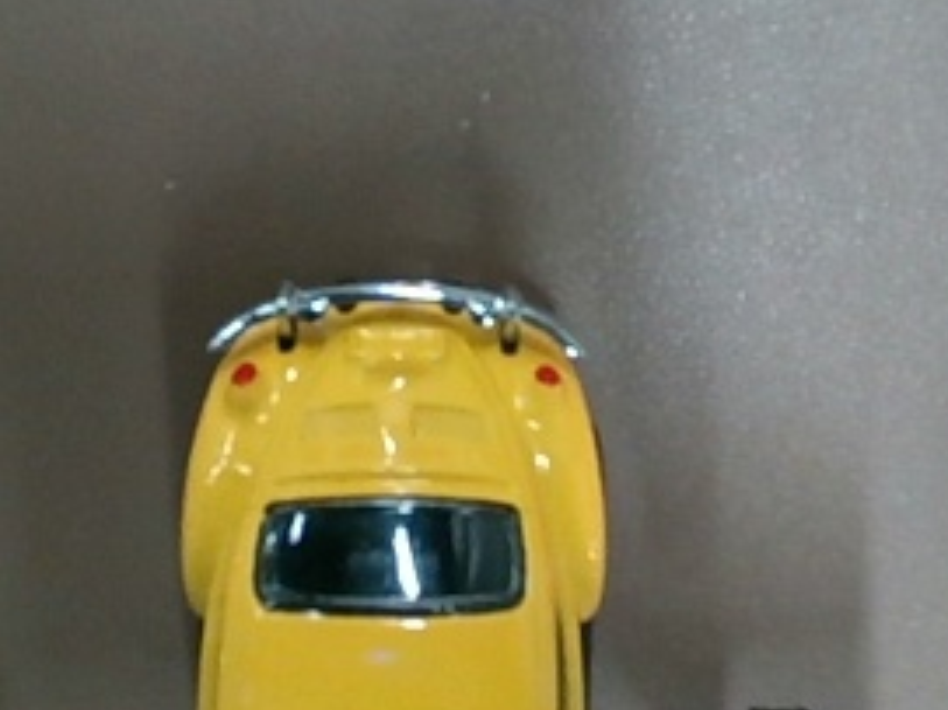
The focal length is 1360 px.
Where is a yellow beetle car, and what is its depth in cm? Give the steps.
Location: (397, 477)
Edge pixels: (201, 668), (585, 668)
Apparent size = 585 - 201 = 384 px
Real size ≈ 3.7 cm
Depth = focal length · real size / apparent size = 1360 · 3.7 / 384 = 13.1 cm
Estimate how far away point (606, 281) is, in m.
0.154
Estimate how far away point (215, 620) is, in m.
0.131
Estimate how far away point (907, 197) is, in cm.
15.3
